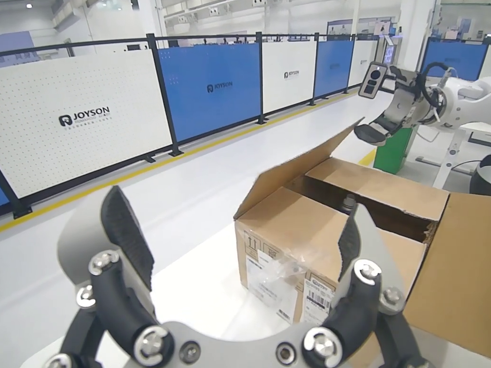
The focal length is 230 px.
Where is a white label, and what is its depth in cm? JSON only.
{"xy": [264, 281], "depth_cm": 37.0}
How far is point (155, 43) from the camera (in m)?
2.068
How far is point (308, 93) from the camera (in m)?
3.887
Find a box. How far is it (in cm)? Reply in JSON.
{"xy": [463, 253], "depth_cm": 26.2}
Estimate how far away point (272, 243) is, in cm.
31.5
